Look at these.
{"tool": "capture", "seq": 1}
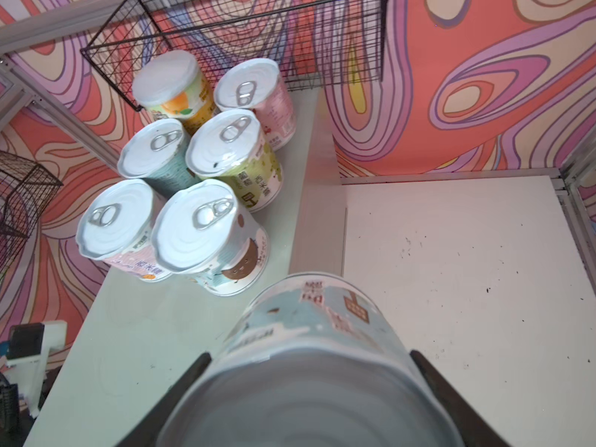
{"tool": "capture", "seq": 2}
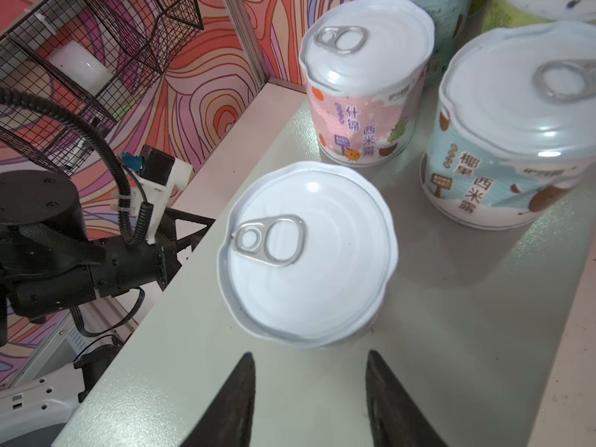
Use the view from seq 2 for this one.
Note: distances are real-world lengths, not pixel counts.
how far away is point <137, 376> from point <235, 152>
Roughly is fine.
0.62 metres
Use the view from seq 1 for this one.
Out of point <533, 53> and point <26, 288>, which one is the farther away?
point <26, 288>
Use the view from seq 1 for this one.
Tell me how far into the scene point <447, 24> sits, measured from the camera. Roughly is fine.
0.39 metres
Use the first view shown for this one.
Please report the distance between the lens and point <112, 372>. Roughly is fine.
0.23 metres
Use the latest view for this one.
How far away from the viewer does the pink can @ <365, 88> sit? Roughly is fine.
0.13 metres
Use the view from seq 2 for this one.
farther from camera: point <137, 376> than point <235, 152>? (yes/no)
no
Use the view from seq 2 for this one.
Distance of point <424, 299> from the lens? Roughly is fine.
0.14 metres
